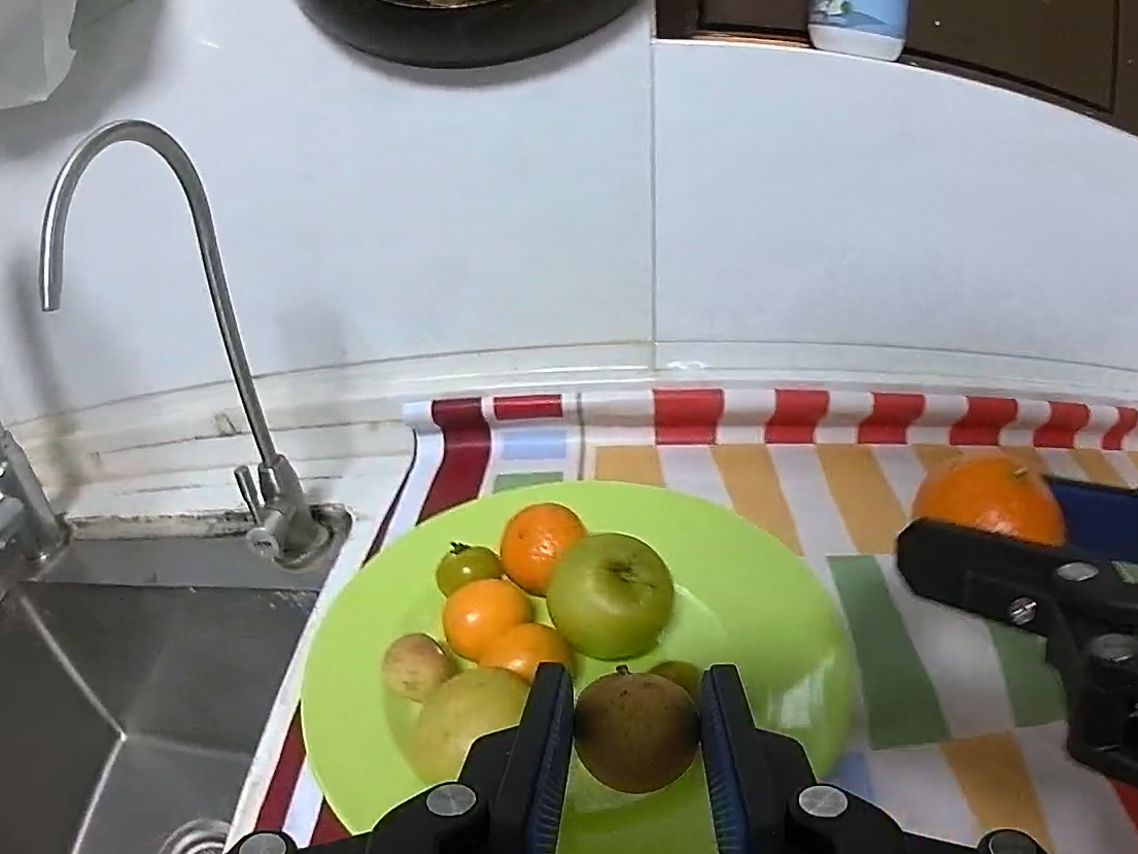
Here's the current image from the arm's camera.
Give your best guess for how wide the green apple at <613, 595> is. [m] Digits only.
0.049
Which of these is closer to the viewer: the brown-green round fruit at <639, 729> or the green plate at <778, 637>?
brown-green round fruit
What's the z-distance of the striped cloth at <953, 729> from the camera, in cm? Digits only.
22.6
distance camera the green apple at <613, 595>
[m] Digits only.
0.234
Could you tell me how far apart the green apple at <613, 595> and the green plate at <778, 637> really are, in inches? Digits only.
2.9
